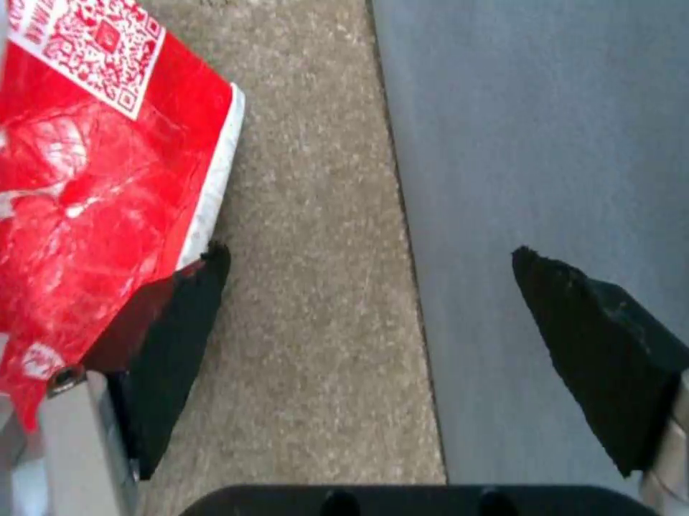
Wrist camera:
**Question:** More than 21 cm between the camera and the spot at pixel (193, 352)?
**Answer:** nope

**Question:** does the camera sit more than 20 cm from the spot at pixel (316, 53)
**Answer:** nope

**Question:** Is the spot at pixel (148, 116) out past 5 cm from the camera?
**Answer:** yep

**Question:** By what amount is the spot at pixel (445, 380) deeper than the spot at pixel (181, 207)?
**Answer:** 6.7 cm farther.

